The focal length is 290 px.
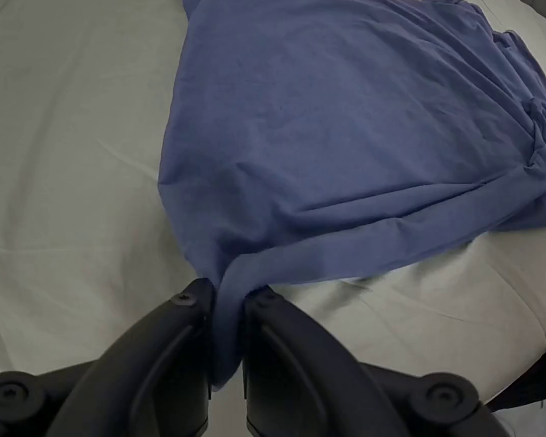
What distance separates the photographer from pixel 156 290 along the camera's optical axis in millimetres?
168

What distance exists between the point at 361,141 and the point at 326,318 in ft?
0.46

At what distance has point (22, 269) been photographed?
153 millimetres

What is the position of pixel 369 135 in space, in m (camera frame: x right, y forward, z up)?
(0.084, 0.229, 0.067)

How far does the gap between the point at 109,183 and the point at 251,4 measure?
0.27m

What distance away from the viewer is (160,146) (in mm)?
205

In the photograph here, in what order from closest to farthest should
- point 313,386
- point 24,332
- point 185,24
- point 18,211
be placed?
point 313,386 < point 24,332 < point 18,211 < point 185,24

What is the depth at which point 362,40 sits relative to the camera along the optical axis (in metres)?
0.28

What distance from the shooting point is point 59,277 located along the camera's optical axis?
158 millimetres

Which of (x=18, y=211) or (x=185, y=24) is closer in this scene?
(x=18, y=211)

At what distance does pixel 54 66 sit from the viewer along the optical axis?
0.733 feet

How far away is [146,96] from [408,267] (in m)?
0.26

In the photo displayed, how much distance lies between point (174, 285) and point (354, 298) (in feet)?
0.38

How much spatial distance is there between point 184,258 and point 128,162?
88mm

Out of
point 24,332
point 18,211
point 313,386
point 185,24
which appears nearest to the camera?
point 313,386

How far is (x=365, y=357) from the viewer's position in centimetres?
17.2

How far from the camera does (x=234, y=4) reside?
276 mm

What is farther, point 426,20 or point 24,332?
point 426,20

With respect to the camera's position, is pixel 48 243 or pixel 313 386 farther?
pixel 48 243

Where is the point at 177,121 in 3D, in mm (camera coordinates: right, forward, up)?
(-76, 210, 76)

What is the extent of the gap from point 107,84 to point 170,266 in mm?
189

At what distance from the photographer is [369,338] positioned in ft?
0.58

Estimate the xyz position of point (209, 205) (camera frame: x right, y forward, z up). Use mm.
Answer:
(-41, 185, 8)
